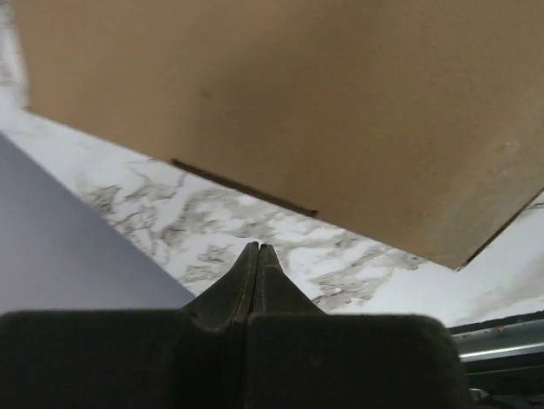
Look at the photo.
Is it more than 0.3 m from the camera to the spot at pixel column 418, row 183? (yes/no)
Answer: no
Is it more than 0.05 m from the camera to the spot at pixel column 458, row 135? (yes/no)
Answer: yes
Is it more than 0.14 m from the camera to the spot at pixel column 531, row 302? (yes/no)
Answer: yes
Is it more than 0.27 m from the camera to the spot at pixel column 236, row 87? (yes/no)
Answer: no
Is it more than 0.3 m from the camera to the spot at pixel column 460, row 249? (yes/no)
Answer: no
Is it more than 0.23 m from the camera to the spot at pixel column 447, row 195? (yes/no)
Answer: no
